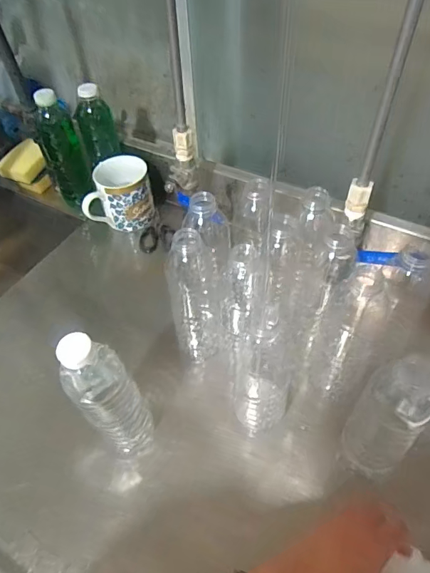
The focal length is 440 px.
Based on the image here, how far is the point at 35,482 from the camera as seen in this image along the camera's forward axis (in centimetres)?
51.5

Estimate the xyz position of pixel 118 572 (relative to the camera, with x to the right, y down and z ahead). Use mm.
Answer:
(-100, 295, 448)

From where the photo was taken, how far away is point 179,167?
0.614 m

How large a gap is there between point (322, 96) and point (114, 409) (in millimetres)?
554

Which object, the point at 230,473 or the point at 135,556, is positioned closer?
the point at 135,556

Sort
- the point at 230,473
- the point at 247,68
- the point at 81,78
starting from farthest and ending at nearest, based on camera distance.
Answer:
1. the point at 81,78
2. the point at 247,68
3. the point at 230,473

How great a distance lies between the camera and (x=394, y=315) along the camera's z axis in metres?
0.480

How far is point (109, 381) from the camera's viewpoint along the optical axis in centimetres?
42.4

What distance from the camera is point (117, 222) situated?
0.741m

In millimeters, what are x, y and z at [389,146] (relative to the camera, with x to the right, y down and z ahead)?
(252, -203, 635)

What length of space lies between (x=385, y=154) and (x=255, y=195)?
10.02 inches

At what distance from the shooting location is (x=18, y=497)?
50.1 centimetres

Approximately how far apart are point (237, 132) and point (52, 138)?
310 millimetres

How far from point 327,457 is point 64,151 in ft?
2.033

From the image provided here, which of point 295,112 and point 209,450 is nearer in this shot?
point 209,450

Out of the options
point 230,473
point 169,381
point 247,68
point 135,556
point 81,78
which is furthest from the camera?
point 81,78

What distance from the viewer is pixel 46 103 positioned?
2.212ft

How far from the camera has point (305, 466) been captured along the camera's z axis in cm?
50.3

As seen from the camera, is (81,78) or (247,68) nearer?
(247,68)

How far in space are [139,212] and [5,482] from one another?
440mm

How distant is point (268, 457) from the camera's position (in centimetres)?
51.4

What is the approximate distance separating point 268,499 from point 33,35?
97.5 centimetres

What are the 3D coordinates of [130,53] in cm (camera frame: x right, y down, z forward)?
(-15.5, -42.8, 79.9)
